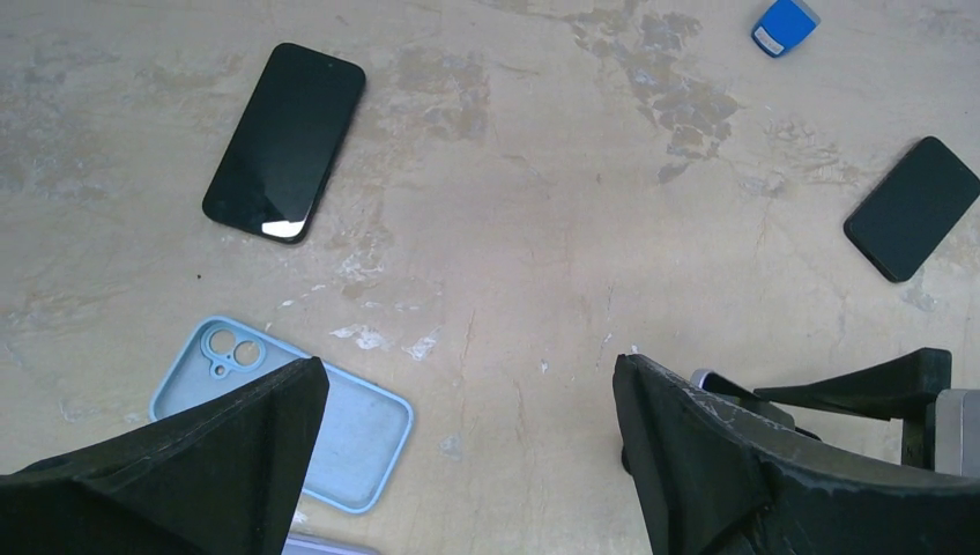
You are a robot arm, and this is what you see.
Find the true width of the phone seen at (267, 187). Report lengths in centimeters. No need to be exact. 7cm.
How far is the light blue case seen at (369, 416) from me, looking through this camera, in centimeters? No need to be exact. 33cm.
